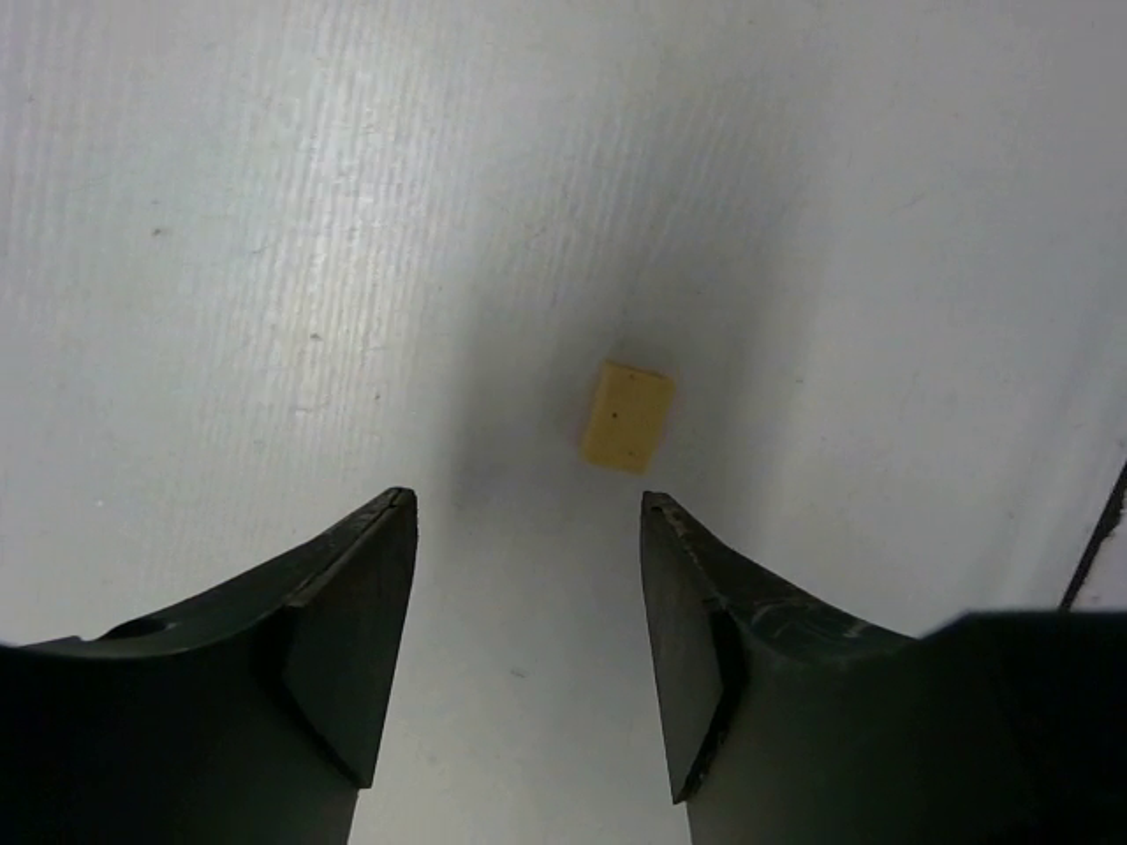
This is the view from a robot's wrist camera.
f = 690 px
how big is the small tan eraser lengthwise
[cm] A rough figure will do. Reply in plain English.
=> I make the small tan eraser about 3 cm.
Can you estimate how wide the small tan eraser actually is in cm? A rough figure will do. Reply in plain English.
=> I'd estimate 2 cm.
